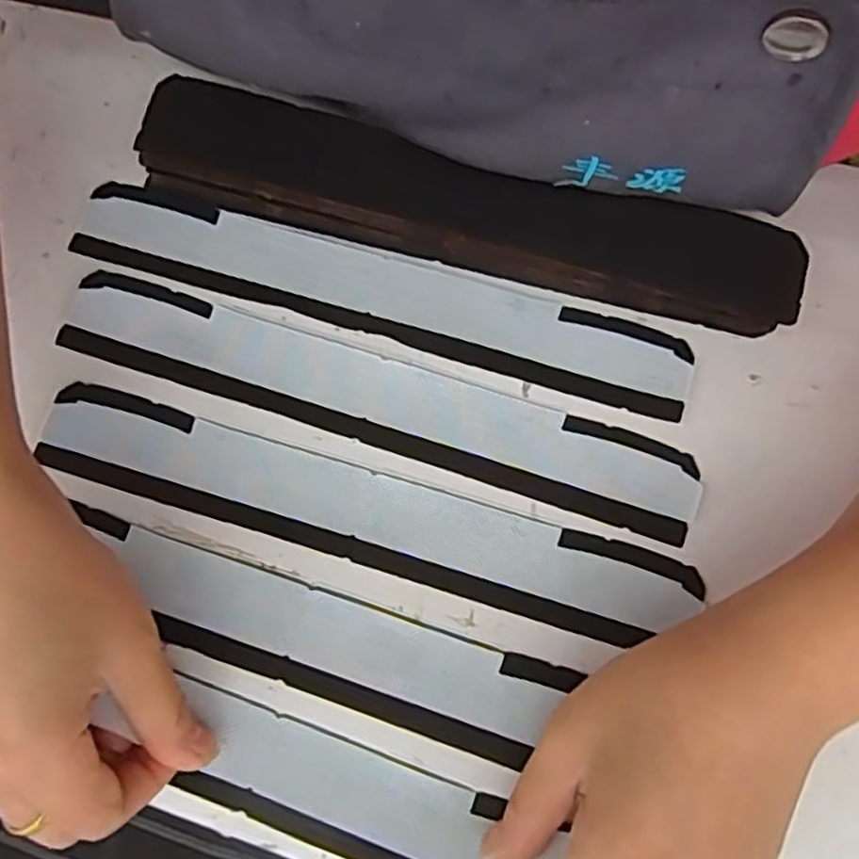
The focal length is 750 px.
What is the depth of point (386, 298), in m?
0.31
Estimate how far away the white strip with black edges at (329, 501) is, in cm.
29.1
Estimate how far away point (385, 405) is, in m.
0.30
